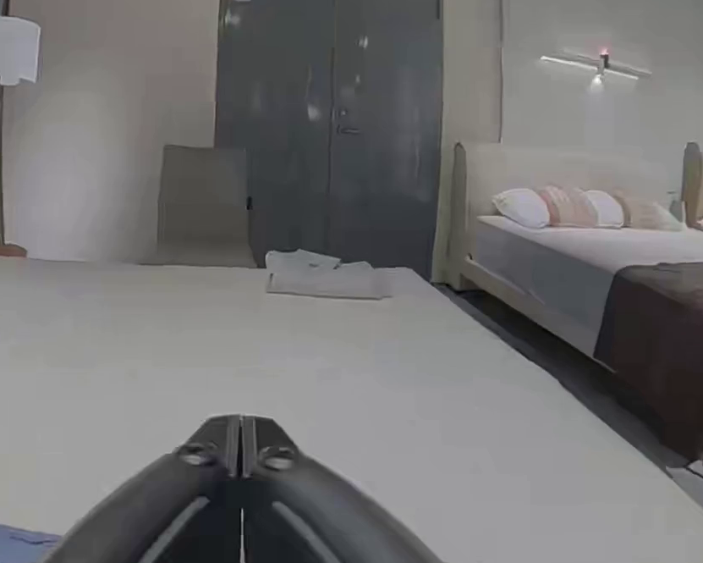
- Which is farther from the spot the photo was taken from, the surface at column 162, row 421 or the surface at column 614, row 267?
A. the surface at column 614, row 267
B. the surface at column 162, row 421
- A. the surface at column 614, row 267
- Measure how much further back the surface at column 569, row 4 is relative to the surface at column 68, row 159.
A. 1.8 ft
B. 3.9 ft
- A. 1.8 ft
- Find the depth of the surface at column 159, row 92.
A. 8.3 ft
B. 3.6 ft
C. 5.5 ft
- A. 8.3 ft
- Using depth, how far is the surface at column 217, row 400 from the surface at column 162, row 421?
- 0.3 ft
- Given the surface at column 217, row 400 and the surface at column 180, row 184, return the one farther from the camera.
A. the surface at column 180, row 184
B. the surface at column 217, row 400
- A. the surface at column 180, row 184
